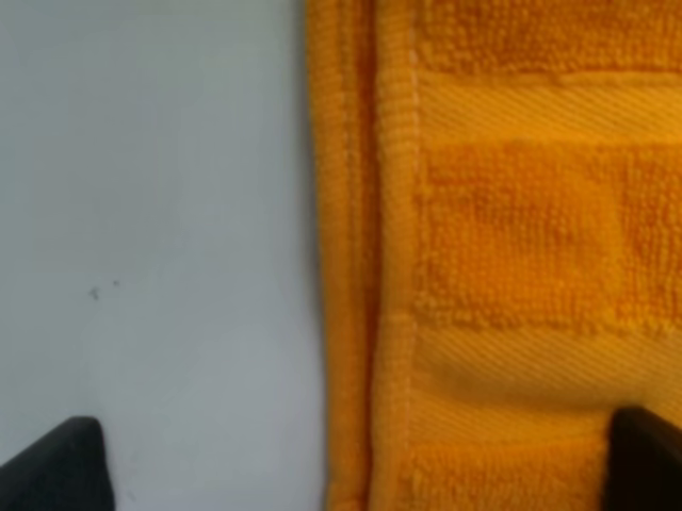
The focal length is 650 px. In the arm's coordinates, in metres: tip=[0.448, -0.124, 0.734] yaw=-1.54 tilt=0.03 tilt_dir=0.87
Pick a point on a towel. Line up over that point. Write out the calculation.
Towel: pixel (498, 137)
Where the gripper would land: (356, 417)
Gap right in the image ≈ 0.020 m
Gap up in the image ≈ 0.053 m
Image right, in the arm's axes = (cos(yaw), sin(yaw)) = (cos(-1.54), sin(-1.54)) = (0.031, -1.000)
Image up, in the arm's axes = (-sin(yaw), cos(yaw)) = (1.000, 0.031)
Move = gap right × image right + gap up × image up = 0.020 × (0.031, -1.000) + 0.053 × (1.000, 0.031) = (0.054, -0.018) m
New position = tip + move = (0.448, -0.124) + (0.054, -0.018) = (0.502, -0.142) m
Distance to move = √(0.054² + (-0.018)²) = 0.057 m
Lined up to begin with (within 0.02 m)? 0.057 ≥ 0.02, so no
